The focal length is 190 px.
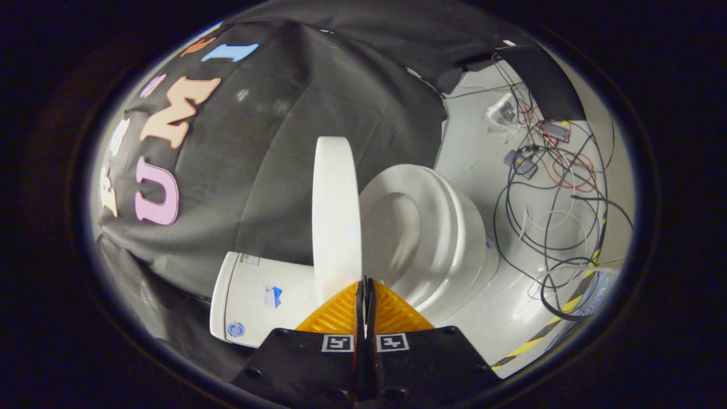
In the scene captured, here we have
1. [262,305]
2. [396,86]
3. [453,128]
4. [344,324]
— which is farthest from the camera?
[453,128]

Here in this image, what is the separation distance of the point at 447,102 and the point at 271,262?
1.199 m

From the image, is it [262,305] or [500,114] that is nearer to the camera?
[262,305]

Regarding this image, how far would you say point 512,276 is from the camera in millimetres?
380

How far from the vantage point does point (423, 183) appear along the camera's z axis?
0.262 m

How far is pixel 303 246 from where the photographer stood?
70.7 centimetres

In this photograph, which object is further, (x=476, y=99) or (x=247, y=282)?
(x=476, y=99)

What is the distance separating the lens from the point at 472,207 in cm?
24.9

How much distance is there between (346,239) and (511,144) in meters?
0.686

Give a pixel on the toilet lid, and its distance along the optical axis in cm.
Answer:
[336, 216], 14.8 cm

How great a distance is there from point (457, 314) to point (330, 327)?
61.5 cm

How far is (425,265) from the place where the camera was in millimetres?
223

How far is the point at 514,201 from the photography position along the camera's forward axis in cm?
44.2

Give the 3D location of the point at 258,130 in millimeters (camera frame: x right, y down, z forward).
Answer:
(-398, -339, 527)

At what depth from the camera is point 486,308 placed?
40.9 cm

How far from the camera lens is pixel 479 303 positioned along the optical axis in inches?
17.25

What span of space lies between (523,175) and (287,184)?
0.807m

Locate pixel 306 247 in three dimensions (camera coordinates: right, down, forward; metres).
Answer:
(-0.247, 0.168, 0.715)
